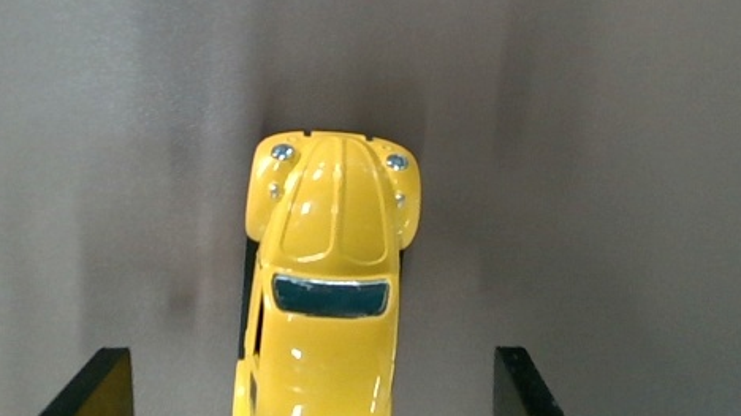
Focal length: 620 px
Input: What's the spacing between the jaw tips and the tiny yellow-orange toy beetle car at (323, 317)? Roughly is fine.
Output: about 2 centimeters
